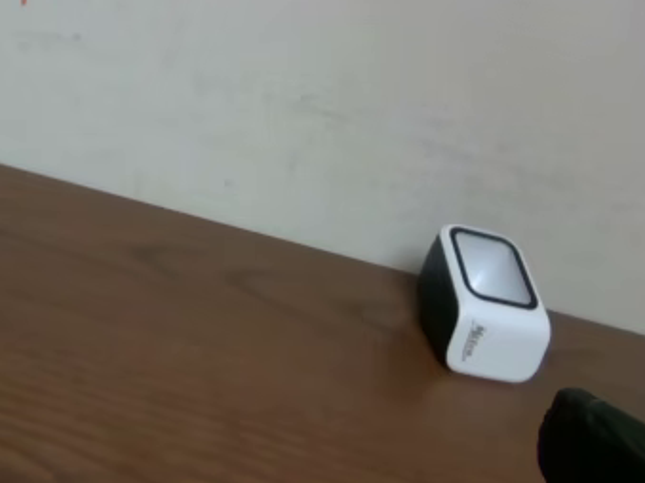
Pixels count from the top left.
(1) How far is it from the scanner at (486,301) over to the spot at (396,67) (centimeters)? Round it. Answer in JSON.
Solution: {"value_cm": 22}
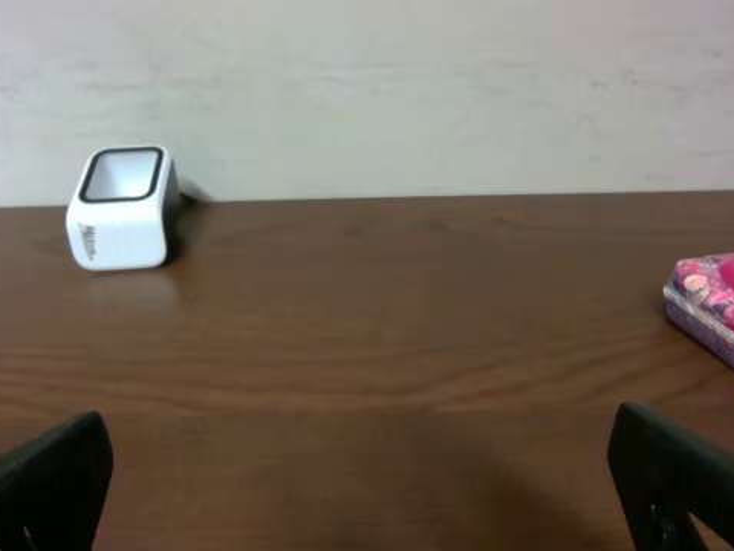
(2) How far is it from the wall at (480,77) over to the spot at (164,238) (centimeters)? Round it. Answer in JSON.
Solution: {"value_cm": 36}
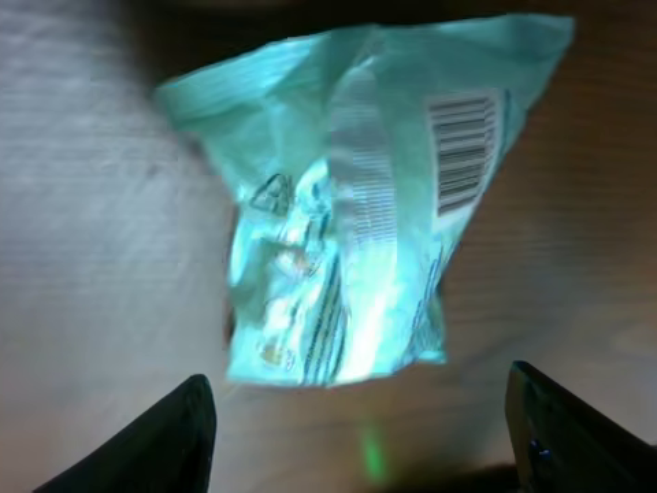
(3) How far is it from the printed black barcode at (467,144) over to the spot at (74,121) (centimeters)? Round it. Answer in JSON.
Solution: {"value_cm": 9}
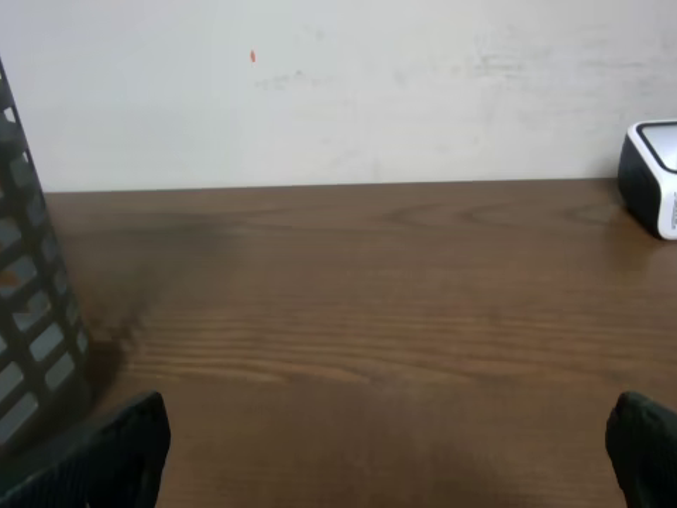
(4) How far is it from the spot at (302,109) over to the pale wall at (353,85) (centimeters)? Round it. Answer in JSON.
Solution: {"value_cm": 7}
